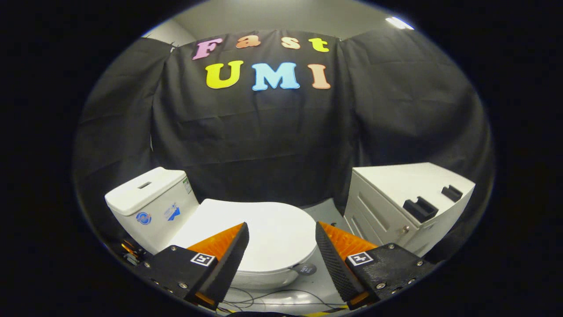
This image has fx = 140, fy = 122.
Tell me how far into the scene the white cabinet at column 405, row 202 sits, measured from the camera. Use centimeters. Just the number.
Answer: 19.4
Tell me how far into the scene the surface at column 174, row 114 sits, measured from the camera. Use centimeters. Just the number.
Answer: 82.9
Tell me how far into the scene the surface at column 291, row 110 sits, measured from the camera. Use centimeters. Just the number.
Answer: 101.0
Tell me how far into the scene the surface at column 268, row 117 sits, measured from the camera. Use centimeters. Just the number.
Answer: 99.3
